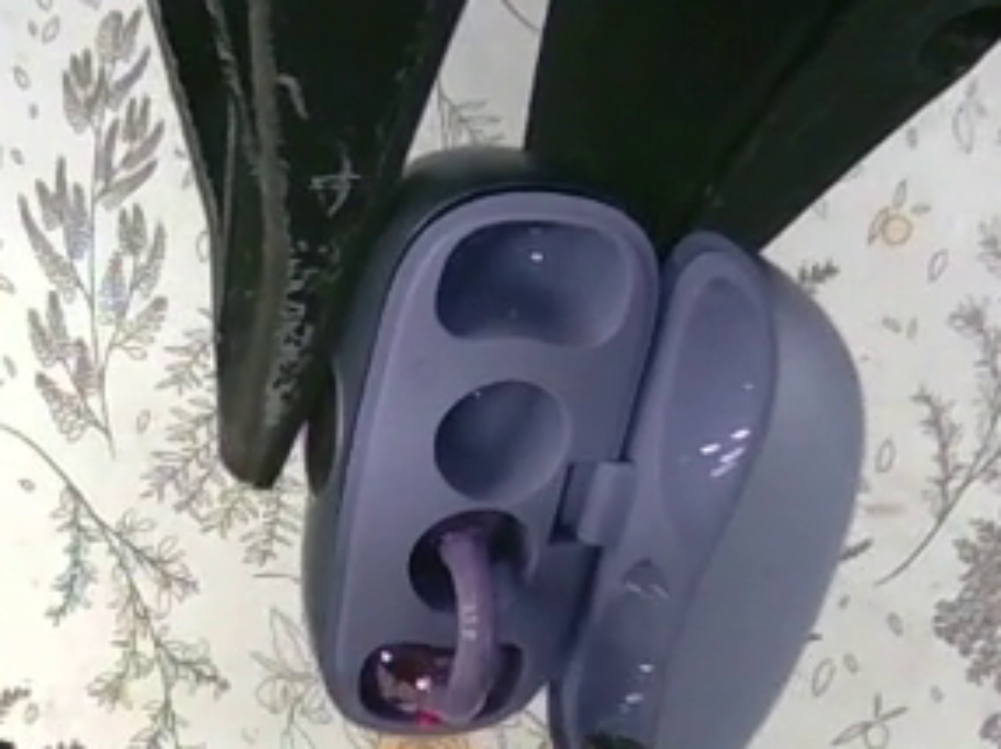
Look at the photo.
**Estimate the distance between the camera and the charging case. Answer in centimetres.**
14.9 centimeters

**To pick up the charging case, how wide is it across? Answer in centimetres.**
5.0 centimeters

